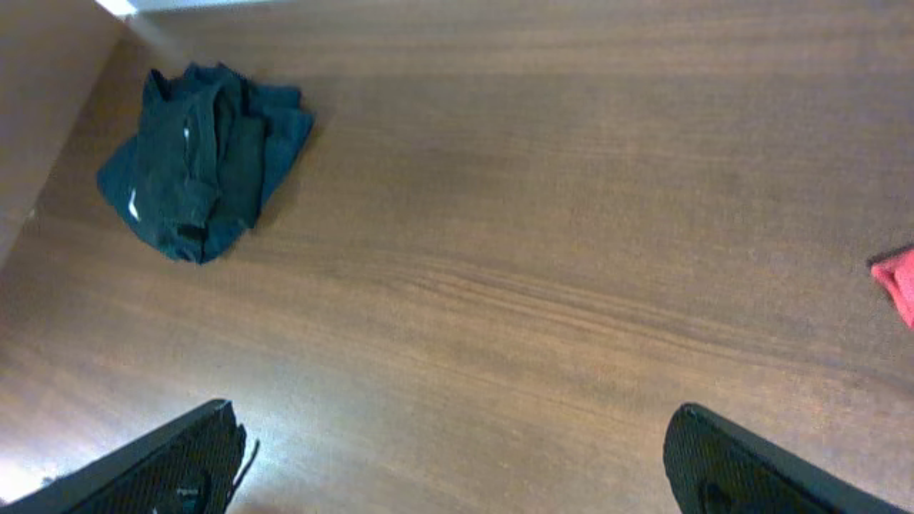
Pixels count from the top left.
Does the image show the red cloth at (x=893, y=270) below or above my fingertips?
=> above
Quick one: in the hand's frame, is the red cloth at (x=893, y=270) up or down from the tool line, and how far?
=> down 3.2in
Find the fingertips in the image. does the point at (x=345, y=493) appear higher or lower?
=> lower
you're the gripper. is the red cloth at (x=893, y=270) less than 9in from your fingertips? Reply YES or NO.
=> NO
